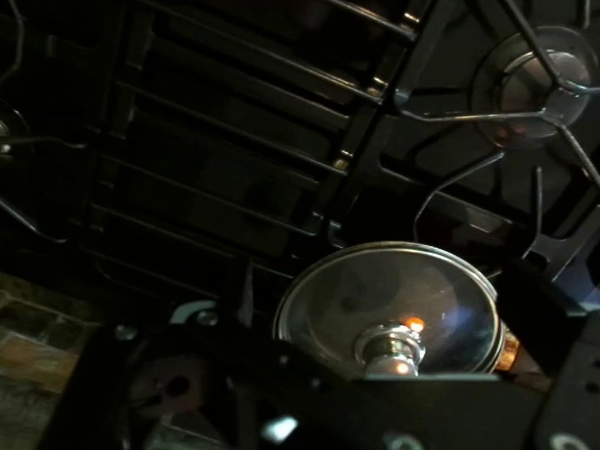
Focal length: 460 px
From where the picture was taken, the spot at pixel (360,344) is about 38.6cm away.
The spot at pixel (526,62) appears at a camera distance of 36.0cm.
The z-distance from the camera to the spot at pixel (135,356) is 9.8cm.
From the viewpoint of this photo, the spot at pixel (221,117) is 39.6cm away.
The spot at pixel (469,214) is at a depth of 42.1cm.
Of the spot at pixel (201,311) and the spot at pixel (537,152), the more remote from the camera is the spot at pixel (537,152).
